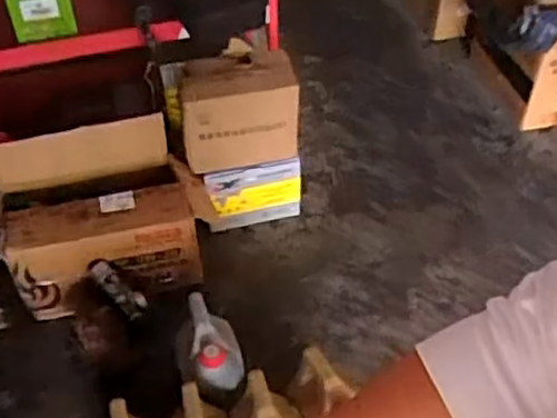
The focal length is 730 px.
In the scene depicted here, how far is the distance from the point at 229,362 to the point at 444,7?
61.41 inches

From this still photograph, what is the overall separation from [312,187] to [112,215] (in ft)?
2.122

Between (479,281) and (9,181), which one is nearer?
(9,181)

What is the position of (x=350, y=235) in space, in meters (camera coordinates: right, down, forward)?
(0.201, 0.073, 2.043)

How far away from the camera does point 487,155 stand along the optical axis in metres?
2.263

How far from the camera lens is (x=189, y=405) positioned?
4.364ft

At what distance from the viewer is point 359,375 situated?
1.730 meters

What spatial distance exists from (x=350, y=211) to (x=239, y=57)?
55.1cm

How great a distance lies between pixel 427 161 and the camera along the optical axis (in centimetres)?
222.5

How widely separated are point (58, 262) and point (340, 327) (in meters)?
0.675

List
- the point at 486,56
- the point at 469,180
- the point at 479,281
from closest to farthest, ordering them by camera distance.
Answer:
the point at 479,281
the point at 469,180
the point at 486,56

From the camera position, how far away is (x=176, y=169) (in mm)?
1816

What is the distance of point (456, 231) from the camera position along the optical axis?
6.623ft

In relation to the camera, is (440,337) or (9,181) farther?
(9,181)

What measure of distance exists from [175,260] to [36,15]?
0.664m

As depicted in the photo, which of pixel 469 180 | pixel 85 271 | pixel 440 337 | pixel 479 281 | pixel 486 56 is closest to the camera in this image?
pixel 440 337

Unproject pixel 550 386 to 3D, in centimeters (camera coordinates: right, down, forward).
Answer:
(15.1, 9.9, 40.9)

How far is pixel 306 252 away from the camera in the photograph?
197.9cm

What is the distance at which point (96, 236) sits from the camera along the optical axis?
1.630 metres

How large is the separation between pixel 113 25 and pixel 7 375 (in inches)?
33.19

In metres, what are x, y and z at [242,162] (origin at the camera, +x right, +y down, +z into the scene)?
(-0.091, -0.117, 1.869)

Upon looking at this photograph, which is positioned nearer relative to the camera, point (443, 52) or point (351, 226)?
point (351, 226)

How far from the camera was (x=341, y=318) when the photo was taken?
1.778m
